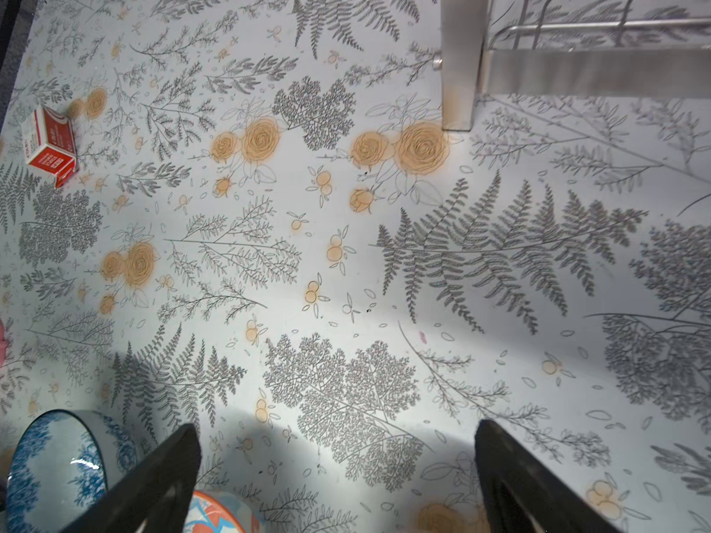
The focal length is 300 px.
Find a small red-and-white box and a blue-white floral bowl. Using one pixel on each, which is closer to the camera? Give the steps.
Small red-and-white box: at (48, 132), depth ≈ 34.8 cm
Blue-white floral bowl: at (74, 454), depth ≈ 26.7 cm
Comparison: 26.7 < 34.8
Answer: blue-white floral bowl
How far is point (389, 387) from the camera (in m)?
0.210
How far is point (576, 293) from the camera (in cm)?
18.2
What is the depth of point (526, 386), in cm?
18.4
